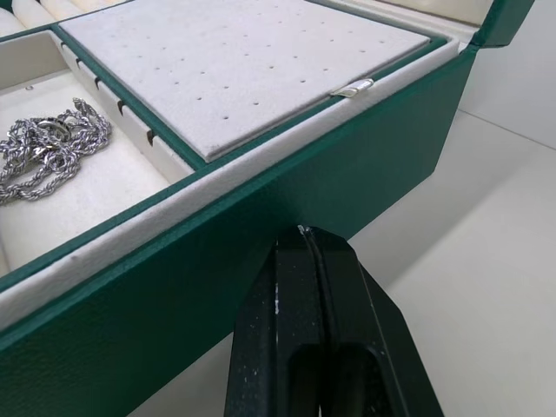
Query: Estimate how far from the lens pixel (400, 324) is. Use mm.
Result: Approx. 62 mm.
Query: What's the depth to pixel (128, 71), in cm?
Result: Approx. 12.2 cm.
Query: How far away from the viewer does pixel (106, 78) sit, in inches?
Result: Approx. 4.8 in.
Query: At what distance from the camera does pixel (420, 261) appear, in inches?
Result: Approx. 4.9 in.
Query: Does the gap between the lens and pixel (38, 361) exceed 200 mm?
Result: No.
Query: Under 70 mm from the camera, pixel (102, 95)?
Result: No.
